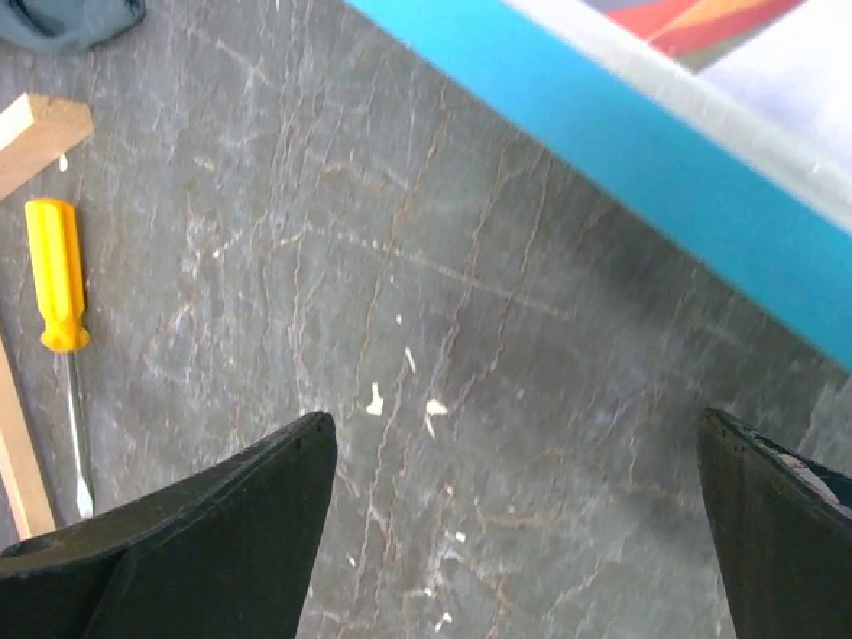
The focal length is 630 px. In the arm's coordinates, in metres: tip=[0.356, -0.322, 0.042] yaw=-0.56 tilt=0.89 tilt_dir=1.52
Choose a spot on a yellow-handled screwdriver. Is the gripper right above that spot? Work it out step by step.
Yellow-handled screwdriver: pixel (49, 213)
Spot straight below the gripper: (566, 404)
Error right in the image: about -0.236 m
Error up in the image: about 0.061 m
Image right, in the arm's axes = (cos(yaw), sin(yaw)) = (cos(-0.56), sin(-0.56)) = (0.847, -0.531)
Image up, in the arm's axes = (-sin(yaw), cos(yaw)) = (0.531, 0.847)
Move = error right * image right + error up * image up = -0.236 * (0.847, -0.531) + 0.061 * (0.531, 0.847) = (-0.168, 0.177) m
Target = tip + move = (0.356, -0.322) + (-0.168, 0.177) = (0.188, -0.145) m
Length of the move = sqrt((-0.168)^2 + 0.177^2) = 0.244 m
Lined up (within 0.02 m)? 0.244 >= 0.02, so no
